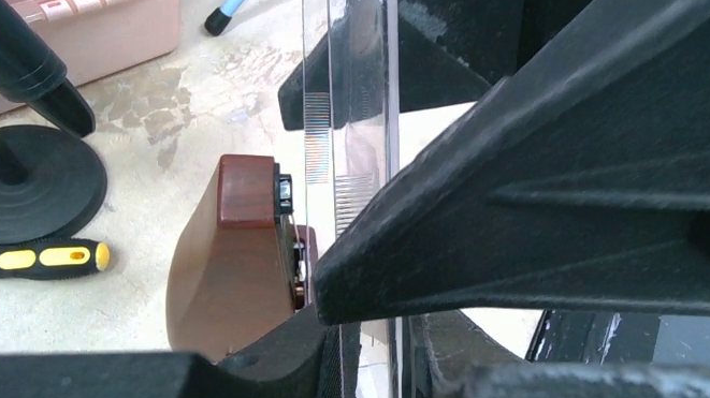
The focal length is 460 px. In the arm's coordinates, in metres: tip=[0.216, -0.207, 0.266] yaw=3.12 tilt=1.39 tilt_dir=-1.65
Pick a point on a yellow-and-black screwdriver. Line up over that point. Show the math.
Yellow-and-black screwdriver: at (48, 259)
Where the gripper would land: (387, 269)
Error right in the image ~ -0.190 m
Error up in the image ~ 0.071 m
Image right, in the arm's axes = (cos(yaw), sin(yaw)) = (cos(3.12), sin(3.12)) = (-1.000, 0.022)
Image up, in the arm's axes = (-sin(yaw), cos(yaw)) = (-0.022, -1.000)
Move = error right * image right + error up * image up = -0.190 * (-1.000, 0.022) + 0.071 * (-0.022, -1.000) = (0.188, -0.075) m
New position = tip + move = (0.216, -0.207) + (0.188, -0.075) = (0.404, -0.282) m
Length of the move = sqrt(0.188**2 + (-0.075)**2) = 0.202 m
Lined up to begin with (within 0.02 m)? 0.202 >= 0.02, so no
